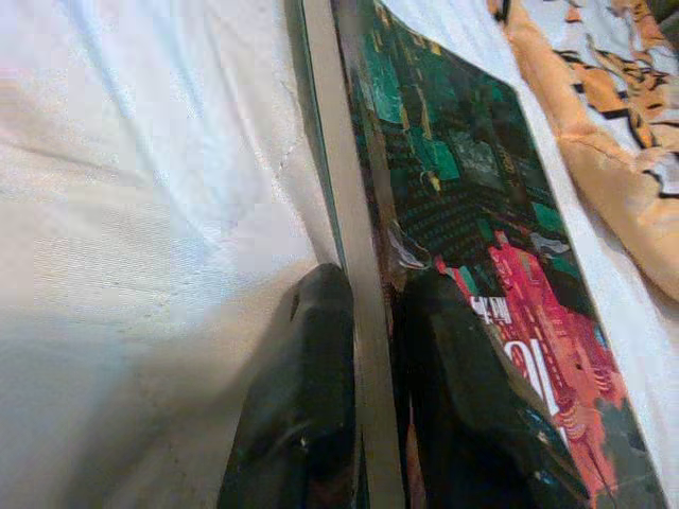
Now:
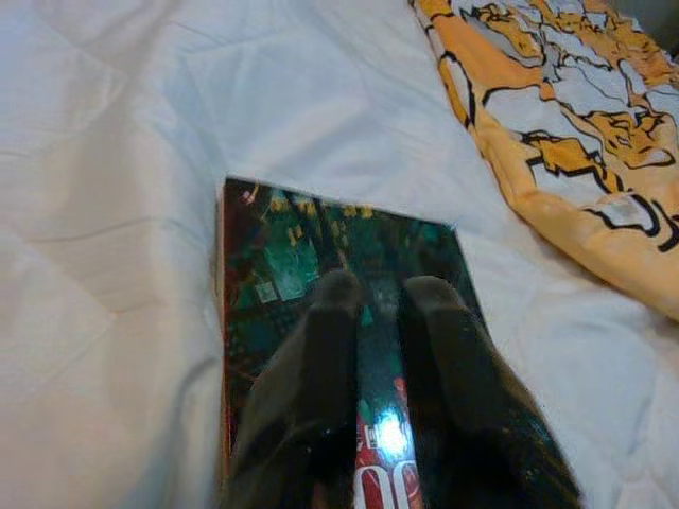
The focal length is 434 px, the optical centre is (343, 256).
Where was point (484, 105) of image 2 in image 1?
[517, 2]
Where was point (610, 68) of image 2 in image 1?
[616, 14]
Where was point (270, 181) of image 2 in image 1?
out of view
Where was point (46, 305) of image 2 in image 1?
out of view
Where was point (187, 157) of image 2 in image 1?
out of view
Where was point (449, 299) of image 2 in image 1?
on the gripper
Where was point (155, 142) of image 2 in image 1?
out of view
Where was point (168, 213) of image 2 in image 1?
out of view
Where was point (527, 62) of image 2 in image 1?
out of view
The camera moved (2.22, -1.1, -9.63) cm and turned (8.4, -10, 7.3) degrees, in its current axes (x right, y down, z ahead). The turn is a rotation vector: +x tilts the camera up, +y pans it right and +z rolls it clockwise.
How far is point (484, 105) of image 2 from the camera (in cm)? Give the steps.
In image 1: (517, 2)
Lens distortion: small
Corrected for the turn = (517, 2) rotated by (-8.4, 10, -7.3) degrees = (563, 41)
Parallax in x = 563 − 484 = 79 px
Pixels from centre = 563 − 343 = 220 px
Depth = (focal length × move right − pixels from centre × move ahead) / parallax = (434 × 2.22 − 220 × (-9.63)) / 79 = (963.48 − (-2118.6)) / 79 = 3082.08 / 79 = 39.0 cm
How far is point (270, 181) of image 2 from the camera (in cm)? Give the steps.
In image 1: out of view, so can't triangulate
Depth by eye ≈ 23.0 cm
